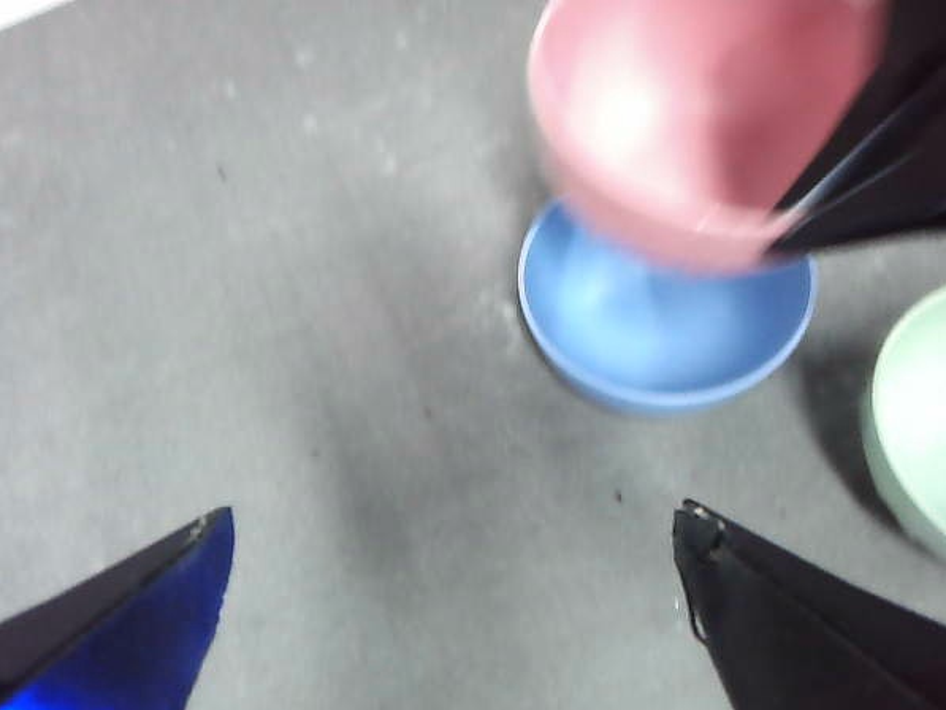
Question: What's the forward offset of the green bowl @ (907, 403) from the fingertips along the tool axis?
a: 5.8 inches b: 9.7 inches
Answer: b

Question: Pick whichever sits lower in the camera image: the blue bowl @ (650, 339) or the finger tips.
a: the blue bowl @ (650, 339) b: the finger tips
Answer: b

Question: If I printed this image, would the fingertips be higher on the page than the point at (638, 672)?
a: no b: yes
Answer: b

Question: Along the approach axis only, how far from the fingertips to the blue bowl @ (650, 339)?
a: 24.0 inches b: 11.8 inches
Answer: b

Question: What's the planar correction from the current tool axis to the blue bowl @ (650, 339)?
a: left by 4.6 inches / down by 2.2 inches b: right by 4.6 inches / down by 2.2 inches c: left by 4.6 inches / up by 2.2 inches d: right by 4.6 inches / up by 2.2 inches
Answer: b

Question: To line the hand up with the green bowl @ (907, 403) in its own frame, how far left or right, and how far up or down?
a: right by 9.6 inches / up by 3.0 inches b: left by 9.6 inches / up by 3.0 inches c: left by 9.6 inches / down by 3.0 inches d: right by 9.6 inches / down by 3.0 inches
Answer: d

